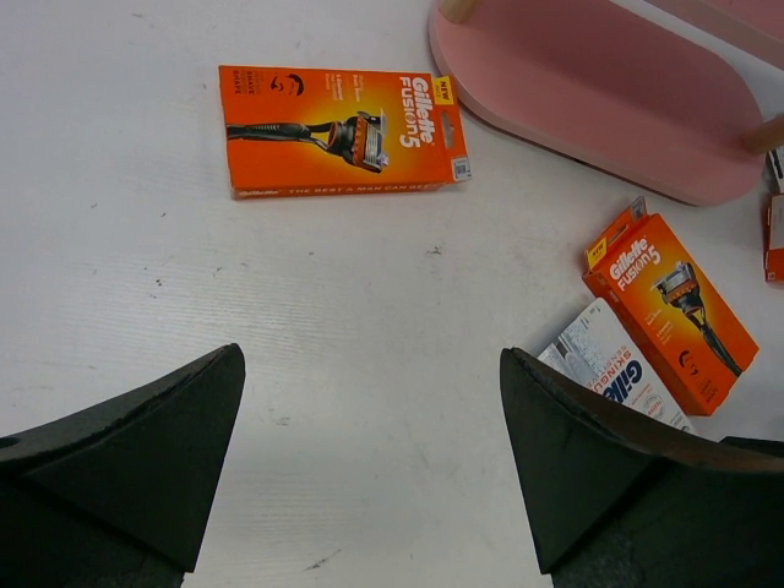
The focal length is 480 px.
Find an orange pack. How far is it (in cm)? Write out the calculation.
Position in the image: (309, 131)
Endpoints: (226, 132), (459, 122)
Apparent size = √((459 − 226)² + (132 − 122)²) = 233 px
Physical size ≈ 19.3 cm
Distance = focal length × physical size / apparent size = 480 × 19.3 / 233 = 39.8 cm
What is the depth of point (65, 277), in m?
0.330
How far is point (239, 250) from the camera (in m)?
0.368
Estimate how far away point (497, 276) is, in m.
0.430
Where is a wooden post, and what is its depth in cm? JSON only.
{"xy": [766, 137], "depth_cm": 49.4}
